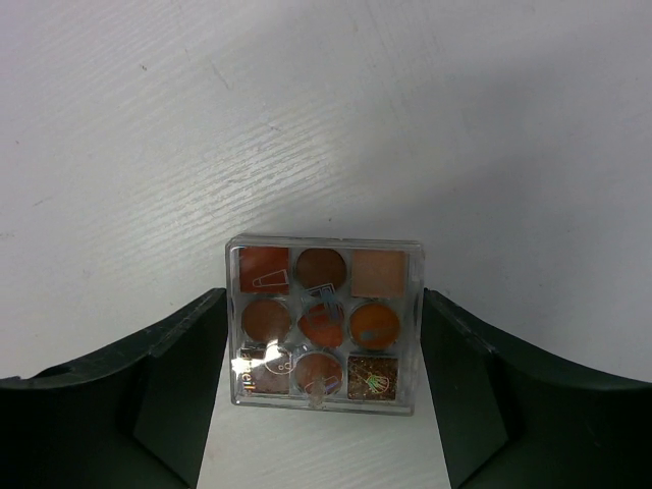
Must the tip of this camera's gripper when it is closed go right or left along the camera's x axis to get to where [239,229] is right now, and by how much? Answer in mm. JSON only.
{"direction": "left", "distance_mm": 31}

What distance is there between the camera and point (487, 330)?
10.0 cm

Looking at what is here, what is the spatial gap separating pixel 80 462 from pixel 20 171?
0.446 feet

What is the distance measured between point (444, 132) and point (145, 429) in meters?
0.122

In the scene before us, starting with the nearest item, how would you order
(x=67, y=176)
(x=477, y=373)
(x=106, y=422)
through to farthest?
(x=106, y=422)
(x=477, y=373)
(x=67, y=176)

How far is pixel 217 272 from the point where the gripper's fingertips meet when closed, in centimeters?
4.2

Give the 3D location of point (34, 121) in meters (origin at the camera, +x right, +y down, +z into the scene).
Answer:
(-0.109, -0.046, 0.150)

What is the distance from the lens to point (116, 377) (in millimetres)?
70

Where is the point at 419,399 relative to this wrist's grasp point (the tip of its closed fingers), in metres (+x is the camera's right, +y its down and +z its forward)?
(0.038, 0.041, 0.008)

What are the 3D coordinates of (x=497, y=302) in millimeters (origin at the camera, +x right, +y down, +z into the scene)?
(64, 22, 146)

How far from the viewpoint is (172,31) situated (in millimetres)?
139

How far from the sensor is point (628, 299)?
0.465 ft

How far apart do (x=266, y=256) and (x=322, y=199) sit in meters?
0.029

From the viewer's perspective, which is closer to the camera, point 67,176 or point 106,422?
point 106,422

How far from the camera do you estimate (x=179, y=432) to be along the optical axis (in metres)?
0.099

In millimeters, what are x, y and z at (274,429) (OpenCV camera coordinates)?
(-20, 77, 166)

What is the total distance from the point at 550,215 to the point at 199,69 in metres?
0.133

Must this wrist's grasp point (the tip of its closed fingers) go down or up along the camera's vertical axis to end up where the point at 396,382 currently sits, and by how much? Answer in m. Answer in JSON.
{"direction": "down", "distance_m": 0.030}

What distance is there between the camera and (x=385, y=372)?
14.3cm

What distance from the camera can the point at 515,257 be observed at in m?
0.143

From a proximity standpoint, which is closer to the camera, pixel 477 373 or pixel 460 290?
pixel 477 373

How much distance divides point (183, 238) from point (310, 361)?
0.066 meters

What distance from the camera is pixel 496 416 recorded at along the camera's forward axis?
3.17 inches

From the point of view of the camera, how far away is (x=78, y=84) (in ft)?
0.477

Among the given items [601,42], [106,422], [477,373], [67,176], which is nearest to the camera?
[106,422]

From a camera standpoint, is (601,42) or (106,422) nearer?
(106,422)

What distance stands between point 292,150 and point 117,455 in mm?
104
